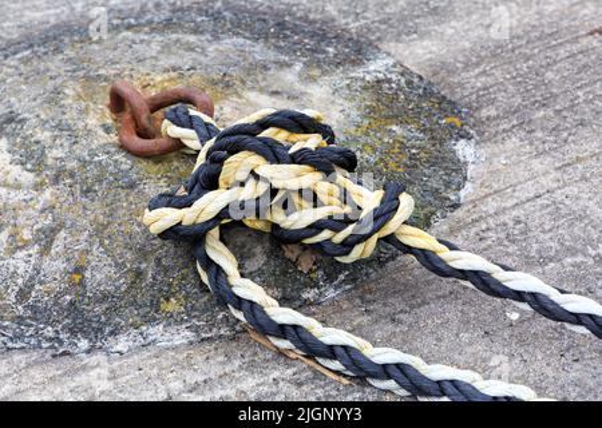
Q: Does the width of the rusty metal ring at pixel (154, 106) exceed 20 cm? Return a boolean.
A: False
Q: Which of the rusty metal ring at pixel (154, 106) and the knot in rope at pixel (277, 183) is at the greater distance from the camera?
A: The rusty metal ring
